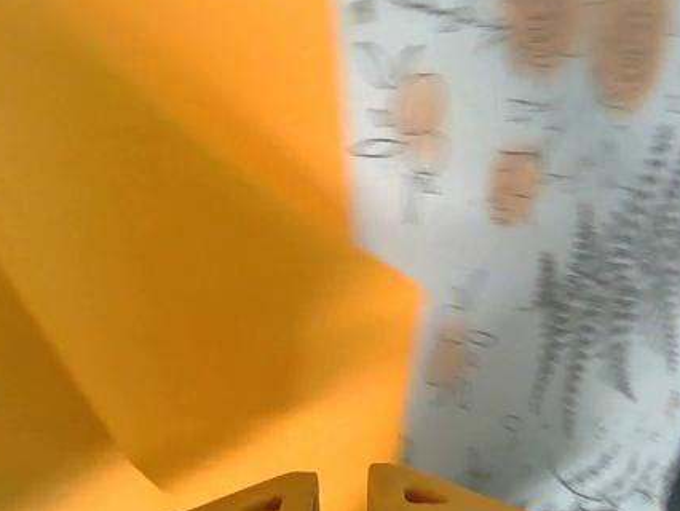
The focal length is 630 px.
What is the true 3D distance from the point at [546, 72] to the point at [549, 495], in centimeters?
Around 13.4cm.
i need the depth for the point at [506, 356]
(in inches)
The depth is 6.4in.
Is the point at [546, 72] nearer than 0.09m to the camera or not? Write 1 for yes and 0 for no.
0
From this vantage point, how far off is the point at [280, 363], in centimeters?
I'd say 11.2cm.
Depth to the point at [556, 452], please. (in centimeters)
19.7cm from the camera.
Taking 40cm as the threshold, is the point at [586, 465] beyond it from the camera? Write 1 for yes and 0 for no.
0
